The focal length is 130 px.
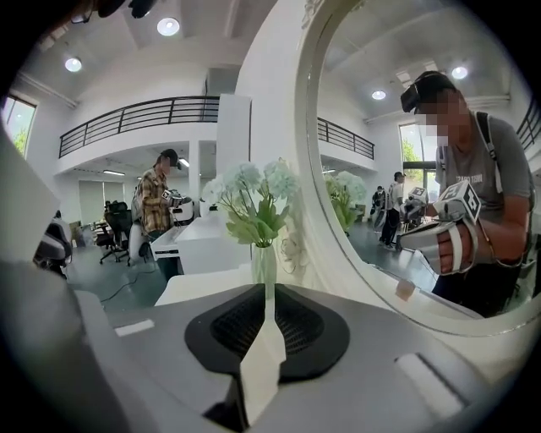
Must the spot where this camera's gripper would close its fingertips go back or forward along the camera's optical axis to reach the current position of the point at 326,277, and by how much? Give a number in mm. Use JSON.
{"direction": "forward", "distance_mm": 89}

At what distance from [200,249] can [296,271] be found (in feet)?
3.048

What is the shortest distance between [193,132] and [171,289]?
3566mm

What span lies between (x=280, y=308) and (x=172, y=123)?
169.42 inches

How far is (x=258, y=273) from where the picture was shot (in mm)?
255

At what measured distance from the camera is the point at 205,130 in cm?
257.8

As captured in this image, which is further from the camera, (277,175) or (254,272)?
(254,272)

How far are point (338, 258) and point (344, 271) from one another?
0.081 ft

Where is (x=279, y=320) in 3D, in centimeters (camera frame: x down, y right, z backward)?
(8.8, 0.7, -9.3)

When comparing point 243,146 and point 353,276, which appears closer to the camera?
point 353,276

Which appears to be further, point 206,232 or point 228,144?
point 206,232

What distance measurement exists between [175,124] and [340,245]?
4.113 m

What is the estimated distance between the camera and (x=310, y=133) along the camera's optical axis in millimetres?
245

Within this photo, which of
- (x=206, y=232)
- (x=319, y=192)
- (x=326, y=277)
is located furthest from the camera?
(x=206, y=232)

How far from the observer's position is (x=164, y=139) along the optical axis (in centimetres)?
232.3

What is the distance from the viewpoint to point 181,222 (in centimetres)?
199.7

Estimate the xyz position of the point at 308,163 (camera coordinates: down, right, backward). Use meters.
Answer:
(-0.117, 0.081, -0.252)

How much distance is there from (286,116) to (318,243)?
12.70 inches

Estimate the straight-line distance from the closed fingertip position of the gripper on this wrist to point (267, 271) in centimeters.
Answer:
15.7

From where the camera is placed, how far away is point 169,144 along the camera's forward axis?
2465mm

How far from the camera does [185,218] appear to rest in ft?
6.716

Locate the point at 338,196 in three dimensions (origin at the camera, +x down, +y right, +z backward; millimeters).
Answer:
(-51, 155, -271)

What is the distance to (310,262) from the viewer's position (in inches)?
9.57

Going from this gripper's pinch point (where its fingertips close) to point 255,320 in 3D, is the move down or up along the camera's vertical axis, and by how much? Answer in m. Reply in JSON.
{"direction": "down", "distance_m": 0.028}

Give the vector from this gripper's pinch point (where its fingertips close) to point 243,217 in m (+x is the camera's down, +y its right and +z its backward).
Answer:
(-0.055, -0.046, -0.132)

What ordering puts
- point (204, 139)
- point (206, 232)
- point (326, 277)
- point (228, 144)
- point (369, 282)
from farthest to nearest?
point (204, 139) → point (206, 232) → point (228, 144) → point (326, 277) → point (369, 282)

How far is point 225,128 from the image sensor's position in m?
0.840
